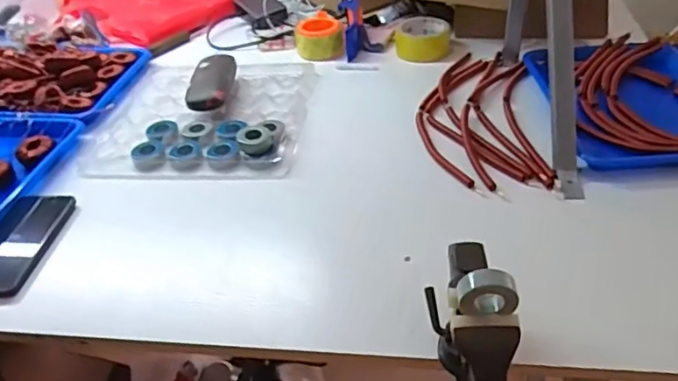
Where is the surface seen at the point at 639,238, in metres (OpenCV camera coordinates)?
(0.340, 0.055, 0.642)

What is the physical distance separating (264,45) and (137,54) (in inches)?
9.06

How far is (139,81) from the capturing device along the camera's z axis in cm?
99.9

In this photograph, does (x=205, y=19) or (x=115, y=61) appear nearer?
(x=115, y=61)

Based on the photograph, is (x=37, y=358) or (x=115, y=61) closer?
(x=115, y=61)

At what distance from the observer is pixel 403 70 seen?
96.1 centimetres

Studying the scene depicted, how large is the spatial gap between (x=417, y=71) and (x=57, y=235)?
1.913ft

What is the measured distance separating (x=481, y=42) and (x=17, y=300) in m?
0.82

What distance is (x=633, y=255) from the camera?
63.2 centimetres

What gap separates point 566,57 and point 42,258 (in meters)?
0.67

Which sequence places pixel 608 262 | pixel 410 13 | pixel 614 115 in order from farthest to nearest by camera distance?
pixel 410 13 → pixel 614 115 → pixel 608 262

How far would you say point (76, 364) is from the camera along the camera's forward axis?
1.33m

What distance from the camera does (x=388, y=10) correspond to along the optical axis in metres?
1.17

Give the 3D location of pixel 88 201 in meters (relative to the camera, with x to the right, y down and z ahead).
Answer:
(-0.321, 0.015, 0.754)

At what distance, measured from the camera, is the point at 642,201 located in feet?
2.19

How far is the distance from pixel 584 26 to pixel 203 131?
672mm

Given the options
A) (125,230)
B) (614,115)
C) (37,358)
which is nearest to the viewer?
(125,230)

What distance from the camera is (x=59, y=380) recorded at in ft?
4.30

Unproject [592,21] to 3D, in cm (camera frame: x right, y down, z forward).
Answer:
(44.1, -29.4, 98.6)

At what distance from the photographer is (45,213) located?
2.436ft

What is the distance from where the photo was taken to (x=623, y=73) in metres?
0.87

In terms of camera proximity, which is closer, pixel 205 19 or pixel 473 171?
pixel 473 171

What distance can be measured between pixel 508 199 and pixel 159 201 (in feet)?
1.45
